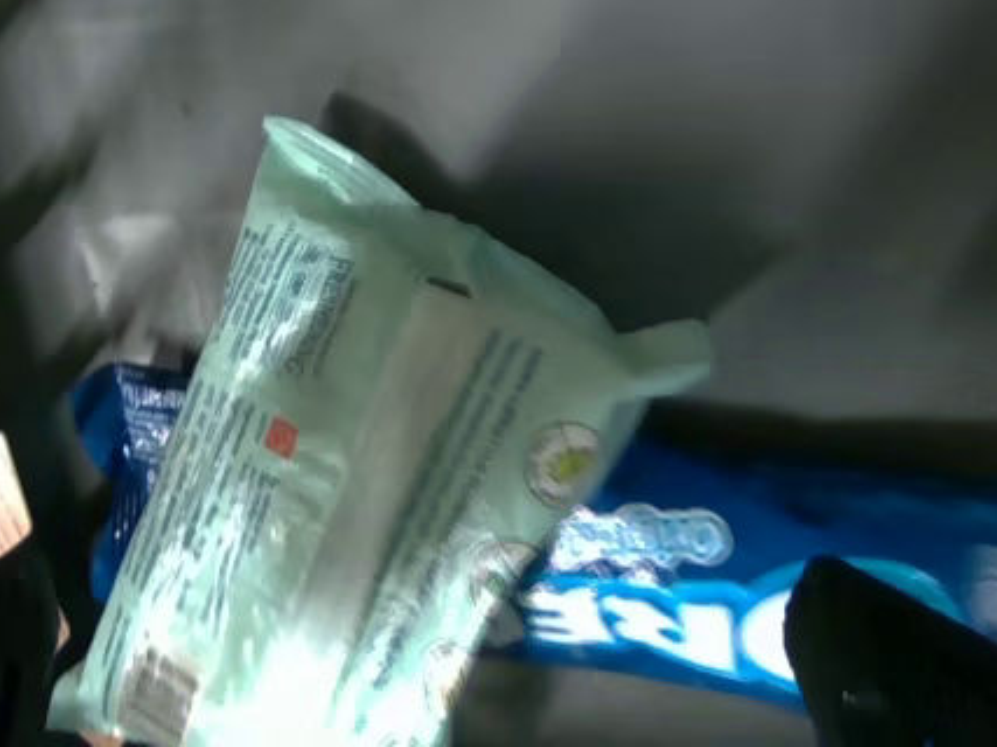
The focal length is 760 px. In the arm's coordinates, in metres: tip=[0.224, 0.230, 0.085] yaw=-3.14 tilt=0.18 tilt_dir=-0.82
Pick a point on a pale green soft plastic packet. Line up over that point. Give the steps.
Pale green soft plastic packet: at (419, 393)
Where the gripper would land: (429, 494)
Error right in the picture ≈ -0.002 m
Error up in the picture ≈ 0.015 m
Picture right, in the arm's axes = (cos(yaw), sin(yaw)) = (cos(-3.14), sin(-3.14)) = (-1.000, -0.002)
Picture up, in the arm's axes = (-sin(yaw), cos(yaw)) = (0.002, -1.000)
Move = error right × picture right + error up × picture up = -0.002 × (-1.000, -0.002) + 0.015 × (0.002, -1.000) = (0.002, -0.015) m
New position = tip + move = (0.224, 0.230) + (0.002, -0.015) = (0.226, 0.215) m
Length of the move = √(0.002² + (-0.015)²) = 0.015 m
Already lined up (within 0.02 m)? 0.015 < 0.02, so yes
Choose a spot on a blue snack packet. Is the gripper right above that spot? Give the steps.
Blue snack packet: at (652, 596)
Where the gripper would land: (429, 494)
Error right in the picture ≈ 0.041 m
Error up in the picture ≈ -0.029 m
Picture right, in the arm's axes = (cos(yaw), sin(yaw)) = (cos(-3.14), sin(-3.14)) = (-1.000, -0.002)
Picture up, in the arm's axes = (-sin(yaw), cos(yaw)) = (0.002, -1.000)
Move = error right × picture right + error up × picture up = 0.041 × (-1.000, -0.002) + (-0.029) × (0.002, -1.000) = (-0.041, 0.029) m
New position = tip + move = (0.224, 0.230) + (-0.041, 0.029) = (0.183, 0.259) m
Length of the move = √((-0.041)² + 0.029²) = 0.050 m
Lined up (within 0.02 m)? 0.050 ≥ 0.02, so no
